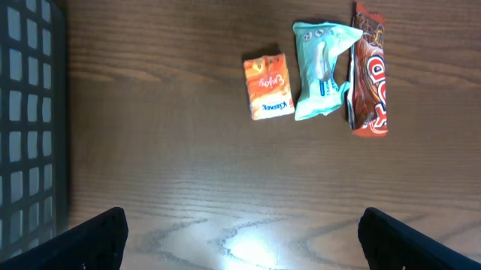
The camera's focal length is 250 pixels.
The real width of the small orange packet seen at 264,68 is roughly 5.0 cm.
At its longest, the small orange packet seen at 264,68 measures roughly 7.5 cm.
Taking depth into account, the small orange packet seen at 264,68 and the teal wrapper seen at 325,38 are 7.7 cm apart.
